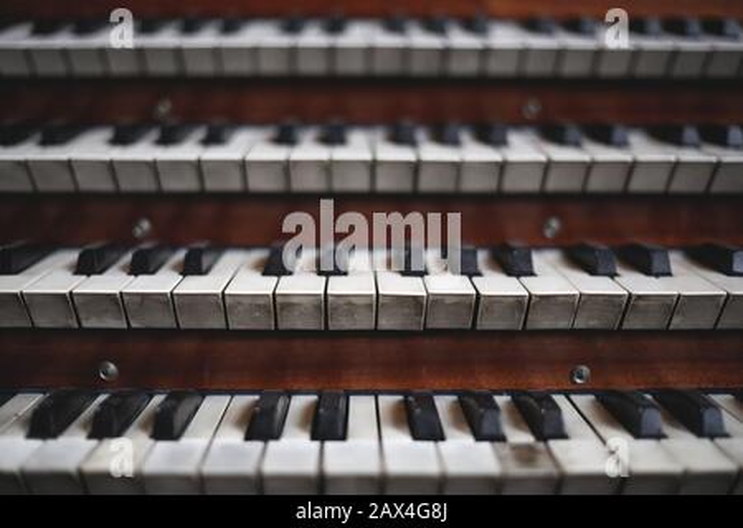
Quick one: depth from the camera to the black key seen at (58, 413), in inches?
11.2 in

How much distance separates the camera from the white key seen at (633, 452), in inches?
10.8 in

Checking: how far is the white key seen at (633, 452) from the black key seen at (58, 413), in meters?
0.230 m

